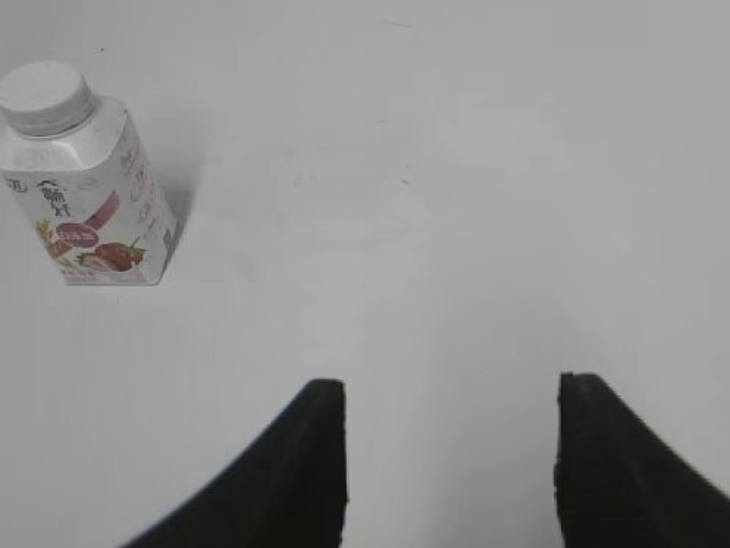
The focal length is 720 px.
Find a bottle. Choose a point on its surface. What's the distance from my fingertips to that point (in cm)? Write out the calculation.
Where the fingertips would meet: pixel (455, 430), depth ~ 12.1 cm
Bottle: pixel (84, 190), depth ~ 35.5 cm
Forward = object depth - fingertip depth = 35.5 - 12.1 = 23.4 cm
Right of the fingertips ~ -18.3 cm
Down from the fingertips ~ -6.9 cm
Straight-line distance = sqrt(forward**2 + right**2 + down**2) = sqrt(23.4**2 + (-18.3)**2 + (-6.9)**2) = 30.5 cm
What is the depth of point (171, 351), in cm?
39.5
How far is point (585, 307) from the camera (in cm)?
41.7
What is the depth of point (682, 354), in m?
0.40
